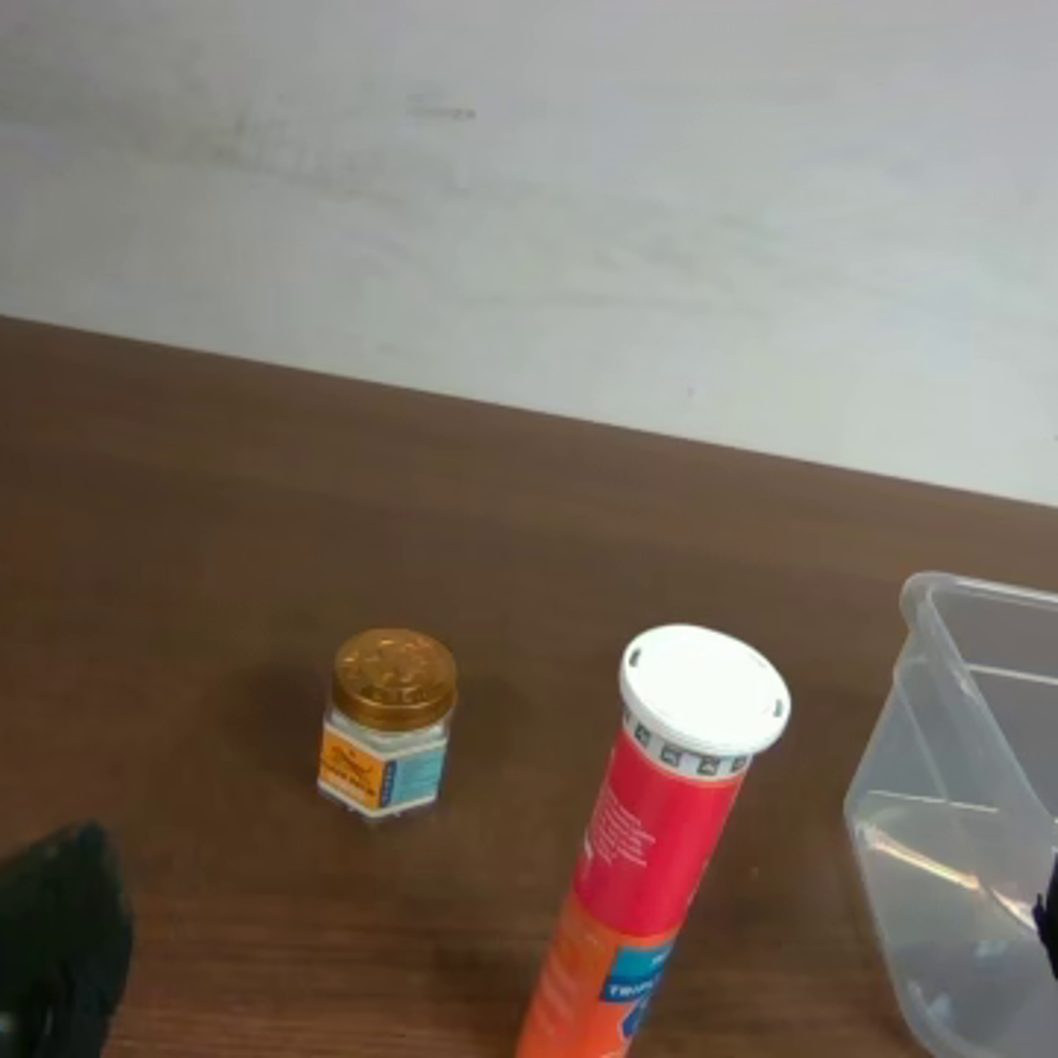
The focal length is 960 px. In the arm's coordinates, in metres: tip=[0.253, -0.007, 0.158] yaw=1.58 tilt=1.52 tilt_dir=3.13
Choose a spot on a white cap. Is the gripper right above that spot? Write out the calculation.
White cap: at (700, 689)
Spot straight below the gripper: below the picture
Gap right in the picture ~ 0.029 m
Gap up in the picture ~ 0.077 m
Picture right, in the arm's axes = (cos(yaw), sin(yaw)) = (cos(1.58), sin(1.58)) = (-0.009, 1.000)
Picture up, in the arm's axes = (-sin(yaw), cos(yaw)) = (-1.000, -0.009)
Move = gap right * picture right + gap up * picture up = 0.029 * (-0.009, 1.000) + 0.077 * (-1.000, -0.009) = (-0.077, 0.028) m
New position = tip + move = (0.253, -0.007) + (-0.077, 0.028) = (0.176, 0.021) m
Length of the move = sqrt((-0.077)**2 + 0.028**2) = 0.082 m
Lined up (within 0.02 m)? 0.082 >= 0.02, so no
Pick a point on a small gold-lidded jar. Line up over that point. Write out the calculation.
Small gold-lidded jar: at (395, 665)
Spot straight below the gripper: below the picture
Gap right in the picture ~ -0.036 m
Gap up in the picture ~ 0.174 m
Picture right, in the arm's axes = (cos(yaw), sin(yaw)) = (cos(1.58), sin(1.58)) = (-0.009, 1.000)
Picture up, in the arm's axes = (-sin(yaw), cos(yaw)) = (-1.000, -0.009)
Move = gap right * picture right + gap up * picture up = -0.036 * (-0.009, 1.000) + 0.174 * (-1.000, -0.009) = (-0.174, -0.038) m
New position = tip + move = (0.253, -0.007) + (-0.174, -0.038) = (0.079, -0.045) m
Length of the move = sqrt((-0.174)**2 + (-0.038)**2) = 0.178 m
Lined up already (within 0.02 m)? 0.178 >= 0.02, so no
